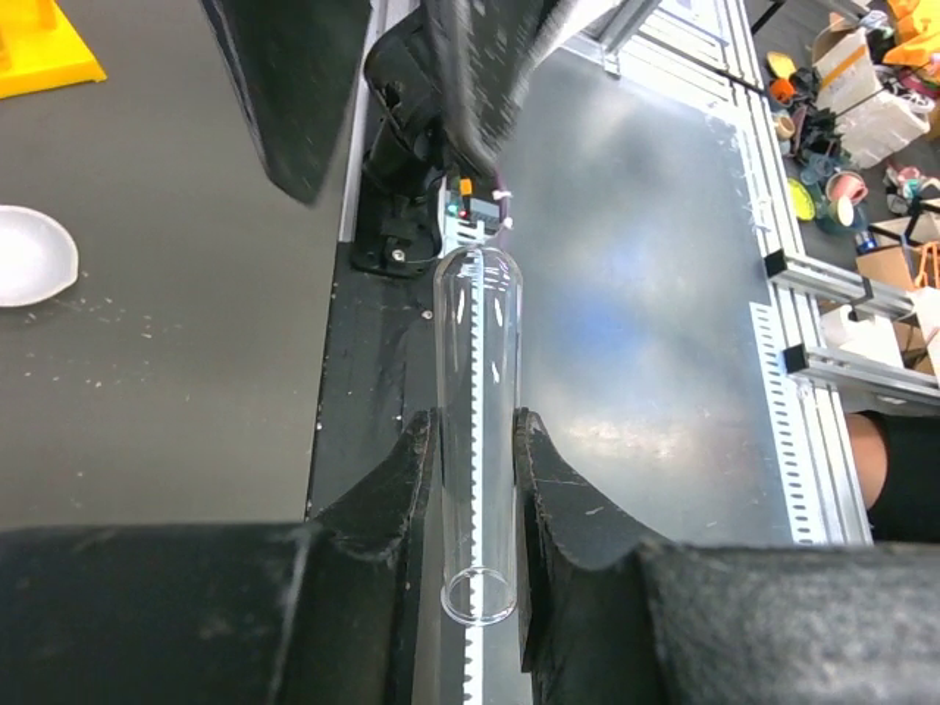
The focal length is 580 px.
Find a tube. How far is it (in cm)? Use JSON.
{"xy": [478, 279], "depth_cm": 13.3}
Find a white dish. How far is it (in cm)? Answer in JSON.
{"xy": [37, 248], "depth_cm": 34.6}
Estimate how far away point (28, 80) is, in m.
0.384
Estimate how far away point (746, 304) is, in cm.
66.1
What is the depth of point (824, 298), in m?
0.725
